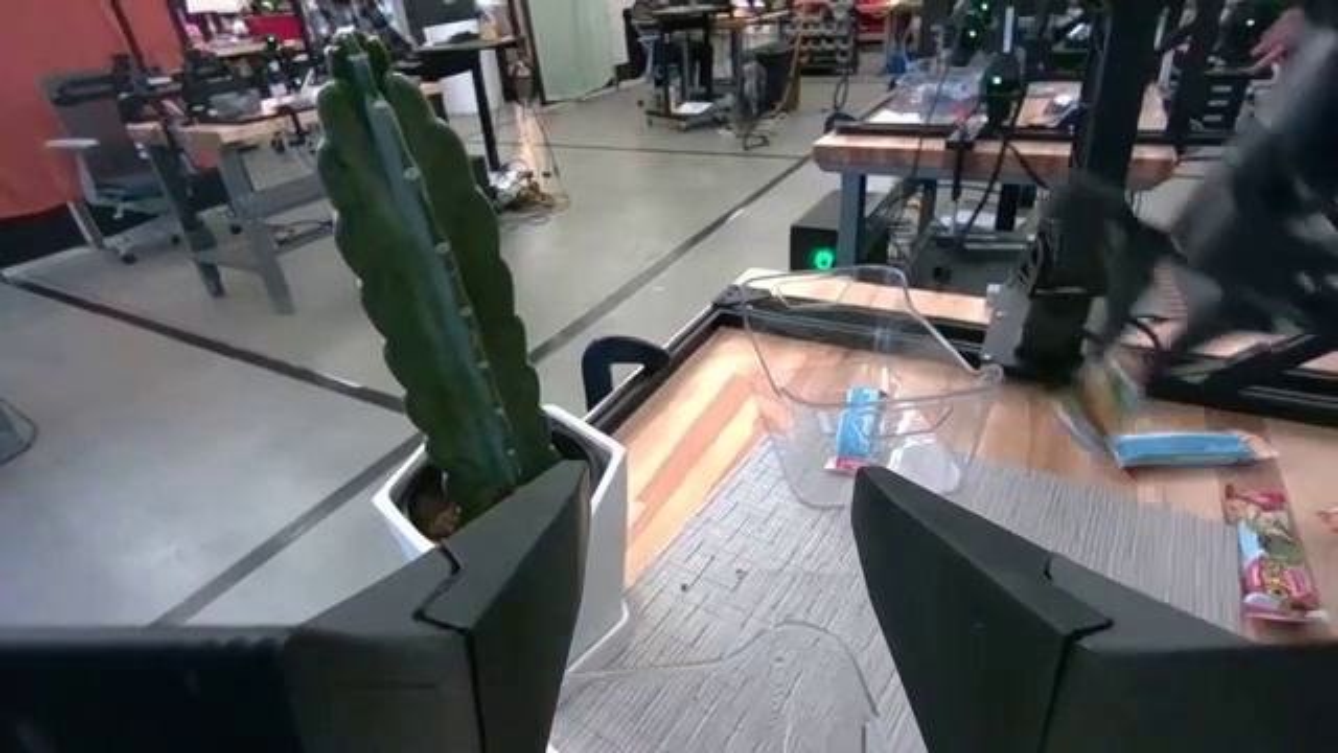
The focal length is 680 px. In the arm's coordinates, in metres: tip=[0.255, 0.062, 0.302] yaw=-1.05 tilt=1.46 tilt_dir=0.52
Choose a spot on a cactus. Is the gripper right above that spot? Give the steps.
Cactus: pixel (419, 293)
Where the gripper would land: below the image
Error right in the image ≈ -0.127 m
Error up in the image ≈ 0.202 m
Image right, in the arm's axes = (cos(yaw), sin(yaw)) = (cos(-1.05), sin(-1.05)) = (0.498, -0.867)
Image up, in the arm's axes = (-sin(yaw), cos(yaw)) = (0.867, 0.498)
Move = error right · image right + error up · image up = -0.127 · (0.498, -0.867) + 0.202 · (0.867, 0.498) = (0.112, 0.211) m
New position = tip + move = (0.255, 0.062) + (0.112, 0.211) = (0.367, 0.273) m
Distance to move = √(0.112² + 0.211²) = 0.239 m
Lined up (within 0.02 m)? 0.239 ≥ 0.02, so no
